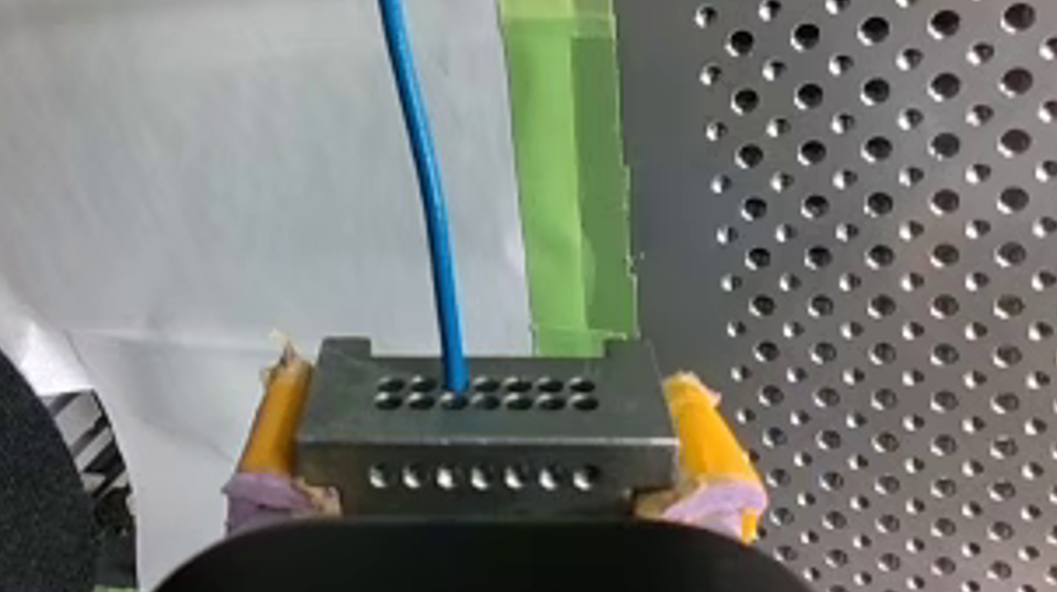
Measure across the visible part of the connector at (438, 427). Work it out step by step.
Actual span ~ 4.3 cm
Opposite edges: (303, 424), (674, 434)
Span in pixels = sqrt((674 - 303)**2 + (434 - 424)**2) = 371 px
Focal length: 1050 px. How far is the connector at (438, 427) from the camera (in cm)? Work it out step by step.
Distance from the camera = focal length * actual span / span in pixels = 1050 * 4.3 / 371 = 12.2 cm
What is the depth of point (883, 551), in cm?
42.3
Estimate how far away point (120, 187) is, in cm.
48.0
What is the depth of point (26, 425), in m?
0.565
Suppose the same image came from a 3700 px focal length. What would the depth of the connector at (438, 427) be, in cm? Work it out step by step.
Distance from the camera = focal length * actual span / span in pixels = 3700 * 4.3 / 371 = 42.9 cm
